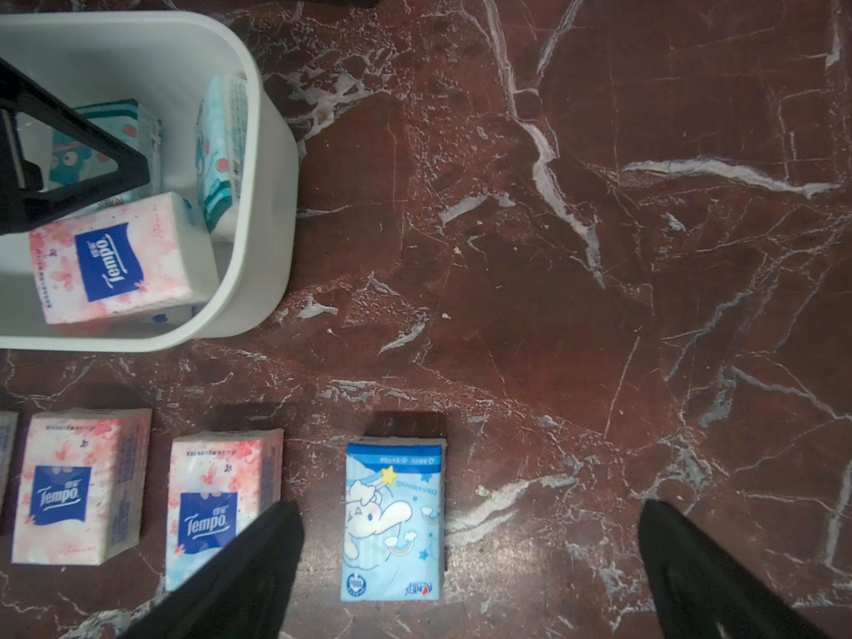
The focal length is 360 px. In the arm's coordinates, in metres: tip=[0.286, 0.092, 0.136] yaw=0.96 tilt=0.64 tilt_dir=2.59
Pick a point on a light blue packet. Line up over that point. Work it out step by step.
Light blue packet: pixel (393, 519)
Where the gripper would land: (479, 441)
Error right in the image ≈ -0.045 m
Error up in the image ≈ -0.034 m
Image right, in the arm's axes = (cos(yaw), sin(yaw)) = (cos(0.96), sin(0.96)) = (0.574, 0.819)
Image up, in the arm's axes = (-sin(yaw), cos(yaw)) = (-0.819, 0.574)
Move = error right * image right + error up * image up = -0.045 * (0.574, 0.819) + (-0.034) * (-0.819, 0.574) = (0.002, -0.056) m
Goal = tip + move = (0.286, 0.092) + (0.002, -0.056) = (0.288, 0.036) m
Distance to move = sqrt(0.002^2 + (-0.056)^2) = 0.056 m
Already lined up (within 0.02 m)? 0.056 >= 0.02, so no
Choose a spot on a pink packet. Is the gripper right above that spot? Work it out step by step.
Pink packet: pixel (115, 260)
Where the gripper would land: (479, 441)
Error right in the image ≈ -0.183 m
Error up in the image ≈ 0.087 m
Image right, in the arm's axes = (cos(yaw), sin(yaw)) = (cos(0.96), sin(0.96)) = (0.574, 0.819)
Image up, in the arm's axes = (-sin(yaw), cos(yaw)) = (-0.819, 0.574)
Move = error right * image right + error up * image up = -0.183 * (0.574, 0.819) + 0.087 * (-0.819, 0.574) = (-0.176, -0.100) m
Goal = tip + move = (0.286, 0.092) + (-0.176, -0.100) = (0.110, -0.008) m
Distance to move = sqrt((-0.176)^2 + (-0.100)^2) = 0.202 m
Lined up (within 0.02 m)? 0.202 >= 0.02, so no
